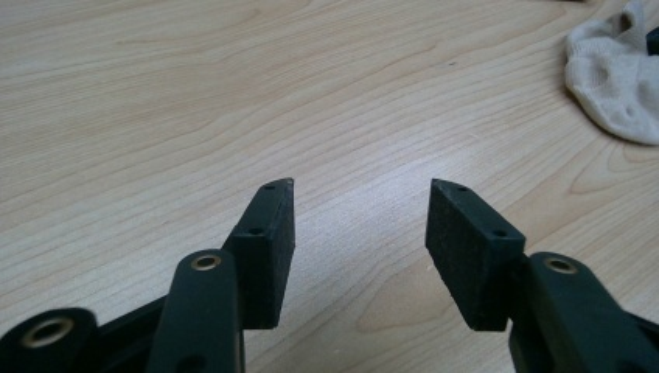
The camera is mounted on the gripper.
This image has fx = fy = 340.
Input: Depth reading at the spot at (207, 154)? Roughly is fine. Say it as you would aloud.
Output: One hundred seventy-two millimetres
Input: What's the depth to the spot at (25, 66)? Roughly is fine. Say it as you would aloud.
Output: Two hundred two millimetres
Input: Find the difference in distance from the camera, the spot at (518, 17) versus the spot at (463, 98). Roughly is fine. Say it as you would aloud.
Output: Fifty-six millimetres
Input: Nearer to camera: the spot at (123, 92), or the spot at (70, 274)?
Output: The spot at (70, 274)
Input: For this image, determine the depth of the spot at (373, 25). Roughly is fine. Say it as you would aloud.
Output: Two hundred forty-four millimetres
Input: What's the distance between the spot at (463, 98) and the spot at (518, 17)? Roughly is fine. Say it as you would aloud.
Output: One hundred sixteen millimetres
